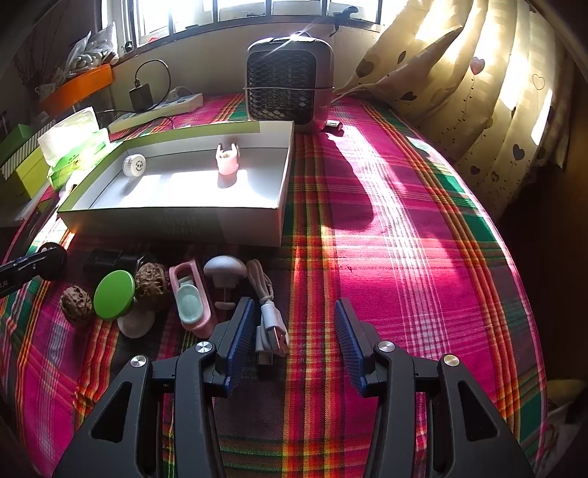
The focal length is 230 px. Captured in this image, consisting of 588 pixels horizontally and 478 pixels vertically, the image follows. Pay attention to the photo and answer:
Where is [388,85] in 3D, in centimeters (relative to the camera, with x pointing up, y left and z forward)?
(35.1, -20.9, 36.7)

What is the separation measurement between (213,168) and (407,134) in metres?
0.31

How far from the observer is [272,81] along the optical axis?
8.74 inches

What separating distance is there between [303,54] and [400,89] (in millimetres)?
324

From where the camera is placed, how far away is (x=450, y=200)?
0.20 meters

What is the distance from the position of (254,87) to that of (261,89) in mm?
12

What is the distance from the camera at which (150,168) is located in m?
0.23

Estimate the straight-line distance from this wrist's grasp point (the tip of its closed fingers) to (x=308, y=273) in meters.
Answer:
0.03

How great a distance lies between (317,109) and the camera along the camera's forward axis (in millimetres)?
235

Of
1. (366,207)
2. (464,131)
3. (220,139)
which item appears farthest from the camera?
(464,131)

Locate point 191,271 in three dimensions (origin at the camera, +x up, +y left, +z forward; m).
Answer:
(-0.015, 0.059, 0.123)

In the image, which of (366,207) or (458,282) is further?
(366,207)

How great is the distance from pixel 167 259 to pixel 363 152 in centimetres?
23.9

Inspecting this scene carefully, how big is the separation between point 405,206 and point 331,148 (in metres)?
0.12

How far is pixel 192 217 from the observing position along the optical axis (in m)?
0.14

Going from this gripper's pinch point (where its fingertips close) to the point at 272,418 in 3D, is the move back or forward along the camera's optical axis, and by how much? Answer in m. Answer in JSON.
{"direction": "back", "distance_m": 0.040}

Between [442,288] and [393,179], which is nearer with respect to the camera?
[442,288]

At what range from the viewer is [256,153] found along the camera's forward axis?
0.774 feet

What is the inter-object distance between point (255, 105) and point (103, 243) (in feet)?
0.80

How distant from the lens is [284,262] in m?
0.15

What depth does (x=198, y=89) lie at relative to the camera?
48.3 cm

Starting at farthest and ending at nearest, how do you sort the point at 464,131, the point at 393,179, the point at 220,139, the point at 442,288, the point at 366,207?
1. the point at 464,131
2. the point at 220,139
3. the point at 393,179
4. the point at 366,207
5. the point at 442,288

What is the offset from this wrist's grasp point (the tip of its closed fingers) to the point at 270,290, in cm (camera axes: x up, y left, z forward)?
(1.0, 1.4, 0.3)

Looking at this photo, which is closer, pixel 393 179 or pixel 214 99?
pixel 393 179

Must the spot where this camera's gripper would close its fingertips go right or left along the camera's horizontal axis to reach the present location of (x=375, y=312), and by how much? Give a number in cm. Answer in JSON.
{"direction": "right", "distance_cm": 4.9}

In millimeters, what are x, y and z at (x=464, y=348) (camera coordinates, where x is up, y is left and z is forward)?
(-66, -113, 105)

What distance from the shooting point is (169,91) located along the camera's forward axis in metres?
0.47
